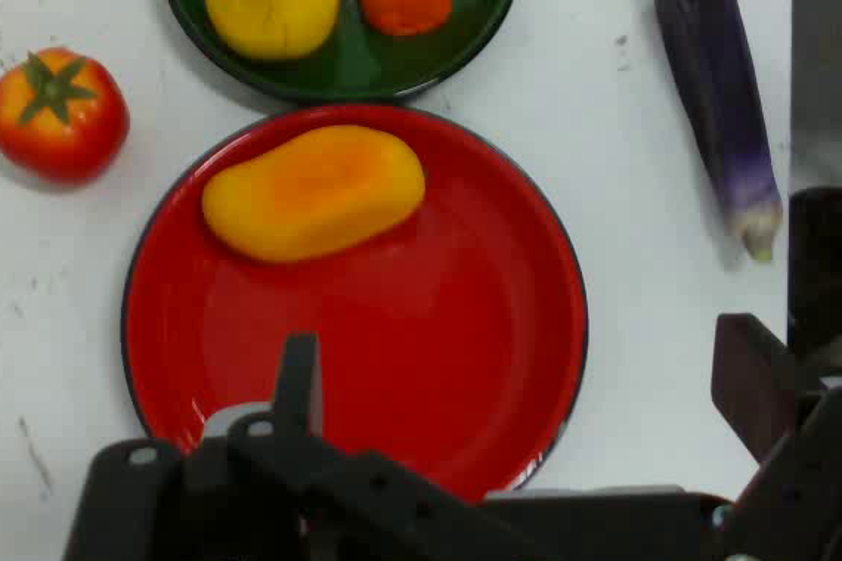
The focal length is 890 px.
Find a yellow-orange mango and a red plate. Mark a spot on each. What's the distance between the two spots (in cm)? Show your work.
Yellow-orange mango: pixel (313, 192), depth ≈ 47.2 cm
Red plate: pixel (457, 335), depth ≈ 50.4 cm
Difference in the image plane ≈ 11.2 cm
Depth difference = 50.4 − 47.2 = 3.2 cm
Total distance = √(difference in the image plane² + depth difference²) = √(11.2² + 3.2²) = 11.6 cm
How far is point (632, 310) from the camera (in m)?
0.514
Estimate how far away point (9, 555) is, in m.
0.459
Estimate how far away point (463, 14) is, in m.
0.562
